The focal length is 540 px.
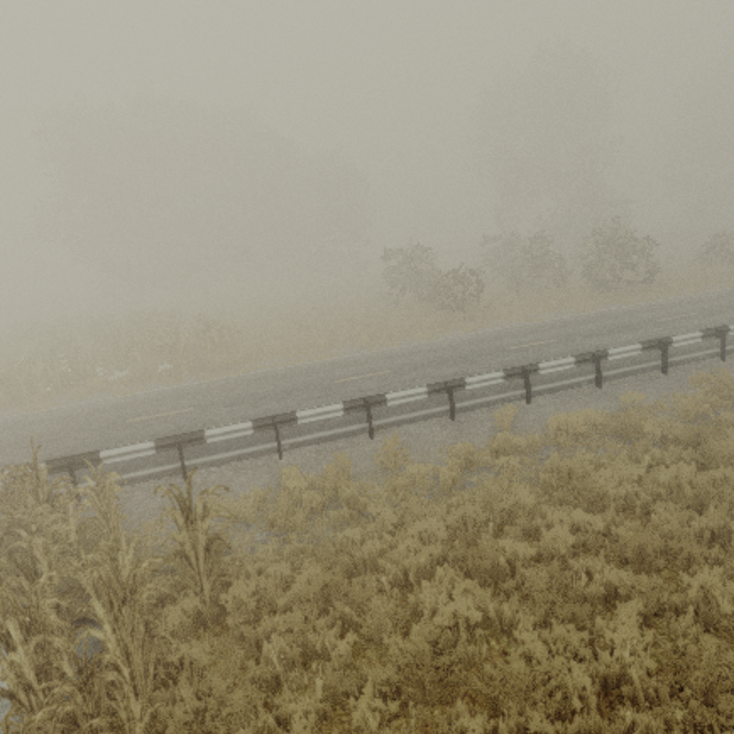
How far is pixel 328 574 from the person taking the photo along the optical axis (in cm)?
701

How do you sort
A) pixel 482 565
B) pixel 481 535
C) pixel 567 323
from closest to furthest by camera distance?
pixel 482 565 → pixel 481 535 → pixel 567 323

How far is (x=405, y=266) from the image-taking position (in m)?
28.9

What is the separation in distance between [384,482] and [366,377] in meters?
6.31

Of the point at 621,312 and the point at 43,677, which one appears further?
the point at 621,312

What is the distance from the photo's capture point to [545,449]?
10.9m

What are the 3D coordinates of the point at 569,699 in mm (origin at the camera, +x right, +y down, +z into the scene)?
(1869, 3059, 5319)

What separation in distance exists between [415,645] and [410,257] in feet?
79.5

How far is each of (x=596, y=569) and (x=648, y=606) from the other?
66cm

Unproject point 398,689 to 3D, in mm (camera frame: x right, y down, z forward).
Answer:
(316, 3317, 5915)

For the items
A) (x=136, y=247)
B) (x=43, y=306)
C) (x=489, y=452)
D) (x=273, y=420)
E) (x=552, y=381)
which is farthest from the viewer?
(x=43, y=306)

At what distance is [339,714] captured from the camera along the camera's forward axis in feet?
19.2

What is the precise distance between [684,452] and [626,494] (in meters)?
1.66

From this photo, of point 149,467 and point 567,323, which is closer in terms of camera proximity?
point 149,467

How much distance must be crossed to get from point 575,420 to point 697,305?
45.8 ft

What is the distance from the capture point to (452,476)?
973cm

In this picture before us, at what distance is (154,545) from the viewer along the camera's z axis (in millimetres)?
9036

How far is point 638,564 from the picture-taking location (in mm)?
7175

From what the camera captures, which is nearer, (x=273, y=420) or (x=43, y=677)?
(x=43, y=677)
